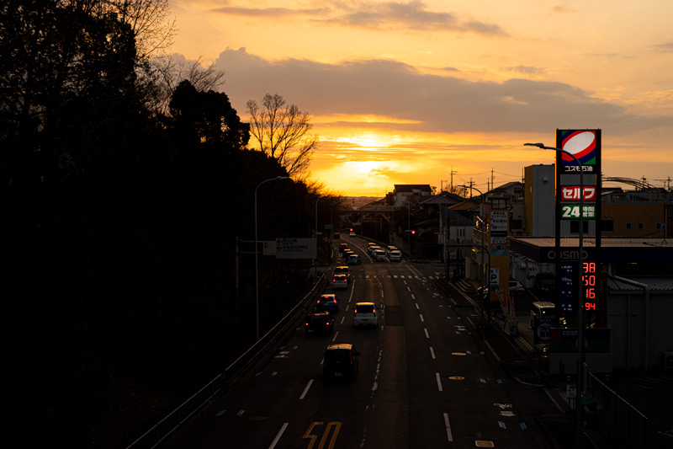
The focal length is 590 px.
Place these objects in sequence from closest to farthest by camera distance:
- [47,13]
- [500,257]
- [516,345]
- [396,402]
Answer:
[47,13] → [396,402] → [516,345] → [500,257]

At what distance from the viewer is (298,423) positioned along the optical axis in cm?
2162

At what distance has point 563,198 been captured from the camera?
28.6 meters

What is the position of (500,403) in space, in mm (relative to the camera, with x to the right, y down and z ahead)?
(6910, 7493, 24797)

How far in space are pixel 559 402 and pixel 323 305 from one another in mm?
27493

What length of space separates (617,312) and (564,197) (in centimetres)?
758

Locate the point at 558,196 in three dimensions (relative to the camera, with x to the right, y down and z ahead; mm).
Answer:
(10716, -1342, 28531)

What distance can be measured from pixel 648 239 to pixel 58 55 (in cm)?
4235

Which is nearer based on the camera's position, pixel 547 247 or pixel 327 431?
pixel 327 431

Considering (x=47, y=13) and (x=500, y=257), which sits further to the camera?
(x=500, y=257)

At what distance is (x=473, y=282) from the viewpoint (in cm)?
6988

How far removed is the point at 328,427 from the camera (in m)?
21.1

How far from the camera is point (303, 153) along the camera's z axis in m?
54.0

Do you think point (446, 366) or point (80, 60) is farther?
point (446, 366)

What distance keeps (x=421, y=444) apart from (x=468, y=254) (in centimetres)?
5789

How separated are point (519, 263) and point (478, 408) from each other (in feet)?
140

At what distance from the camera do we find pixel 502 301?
4231cm

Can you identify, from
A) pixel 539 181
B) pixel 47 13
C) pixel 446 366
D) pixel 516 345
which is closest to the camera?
pixel 47 13

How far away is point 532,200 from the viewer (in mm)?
76312

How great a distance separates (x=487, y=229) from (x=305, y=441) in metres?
35.5

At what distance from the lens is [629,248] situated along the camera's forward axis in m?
33.9

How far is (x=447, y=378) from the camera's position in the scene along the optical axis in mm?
28875

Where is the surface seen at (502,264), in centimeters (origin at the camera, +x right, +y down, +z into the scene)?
(1452, 353, 5156)
